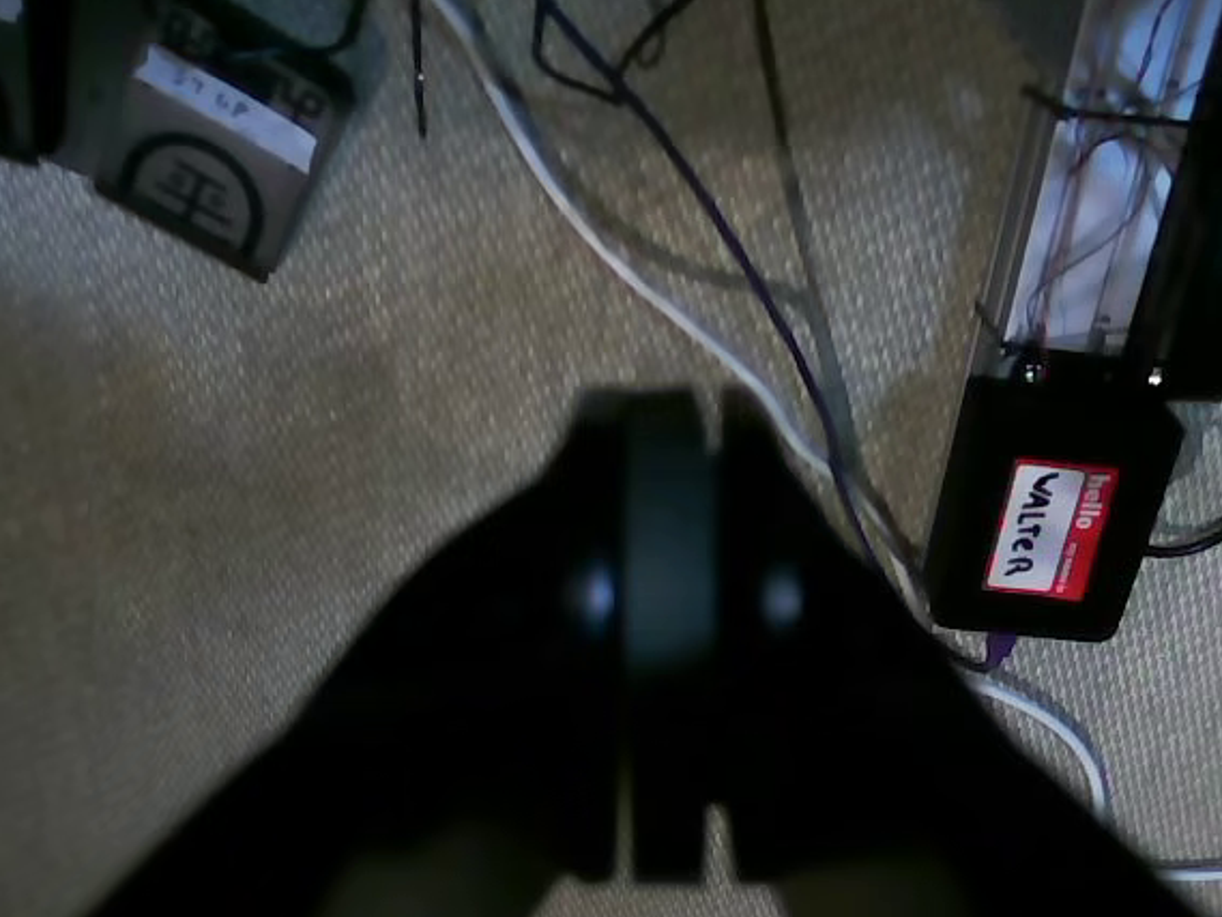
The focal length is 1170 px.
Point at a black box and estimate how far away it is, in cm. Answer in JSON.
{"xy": [1049, 512], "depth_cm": 47.3}
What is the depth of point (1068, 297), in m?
0.440
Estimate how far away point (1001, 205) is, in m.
0.455
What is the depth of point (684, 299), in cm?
48.6
